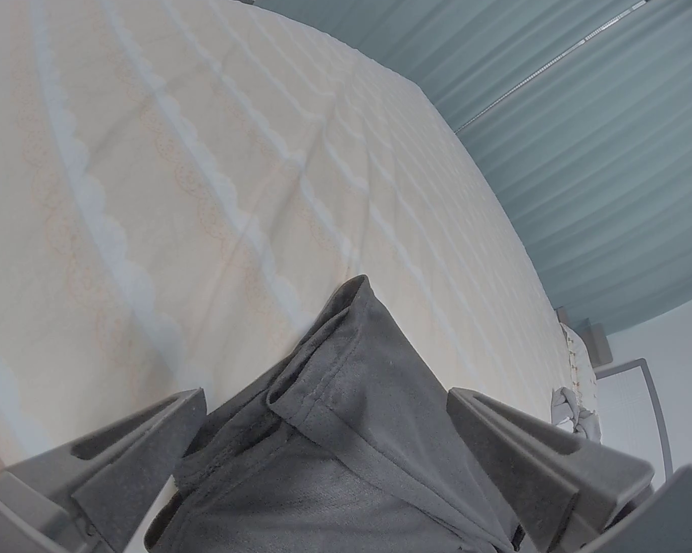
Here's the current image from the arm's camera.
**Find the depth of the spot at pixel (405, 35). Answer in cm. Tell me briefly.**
The spot at pixel (405, 35) sits 106.5 cm from the camera.

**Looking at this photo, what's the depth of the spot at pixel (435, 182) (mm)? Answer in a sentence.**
The spot at pixel (435, 182) appears at a camera distance of 465 mm.

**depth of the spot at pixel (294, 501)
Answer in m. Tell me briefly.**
The spot at pixel (294, 501) sits 0.104 m from the camera.

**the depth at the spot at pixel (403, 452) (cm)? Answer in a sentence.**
The estimated depth of the spot at pixel (403, 452) from the camera is 14.9 cm.

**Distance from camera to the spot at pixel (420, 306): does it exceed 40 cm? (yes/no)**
No

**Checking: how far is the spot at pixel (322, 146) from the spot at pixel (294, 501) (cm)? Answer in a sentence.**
The spot at pixel (322, 146) and the spot at pixel (294, 501) sit about 28.2 cm from each other.

